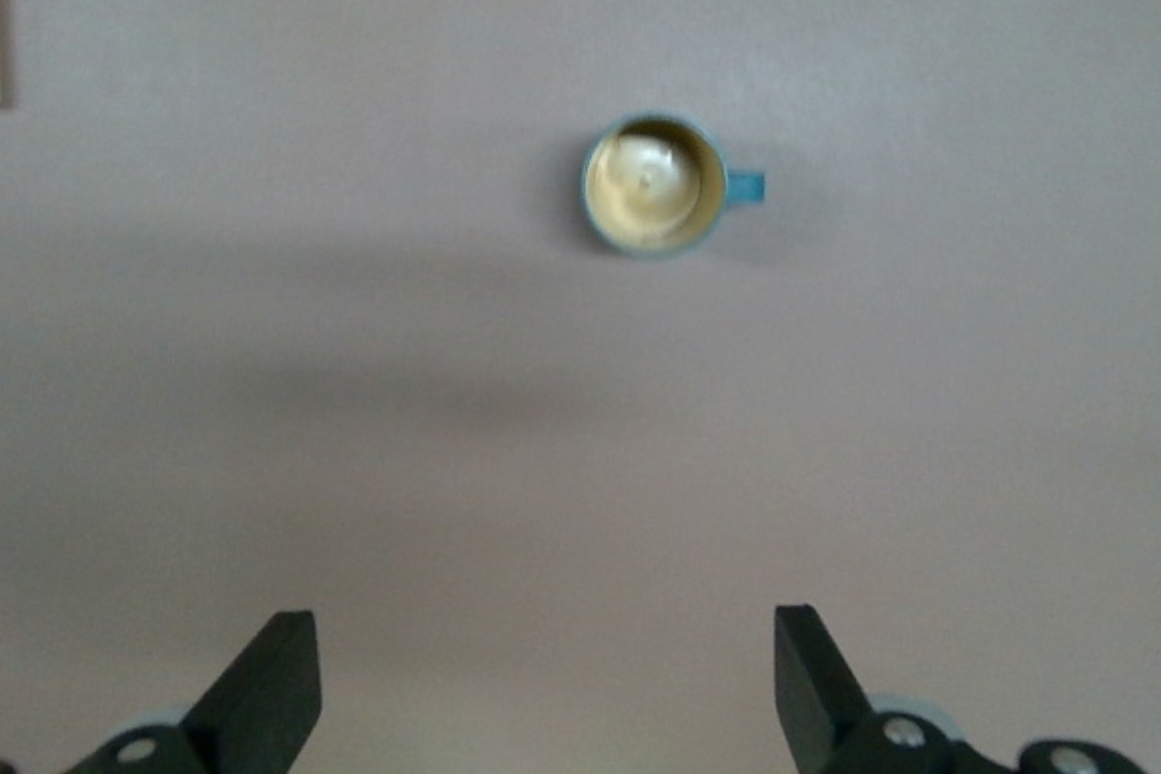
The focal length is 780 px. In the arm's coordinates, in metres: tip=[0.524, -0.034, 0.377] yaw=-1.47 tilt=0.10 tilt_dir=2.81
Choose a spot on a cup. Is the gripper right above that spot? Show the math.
Cup: pixel (660, 183)
Where the gripper would land: (603, 306)
Offset right in the picture: about 0.040 m
Offset up in the picture: about 0.084 m
Picture right, in the arm's axes = (cos(yaw), sin(yaw)) = (cos(-1.47), sin(-1.47)) = (0.101, -0.995)
Picture up, in the arm's axes = (-sin(yaw), cos(yaw)) = (0.995, 0.101)
Move = offset right * picture right + offset up * picture up = 0.040 * (0.101, -0.995) + 0.084 * (0.995, 0.101) = (0.088, -0.031) m
Goal = tip + move = (0.524, -0.034) + (0.088, -0.031) = (0.612, -0.065) m
Distance to move = sqrt(0.088^2 + (-0.031)^2) = 0.093 m
Lined up (within 0.02 m)? 0.093 >= 0.02, so no
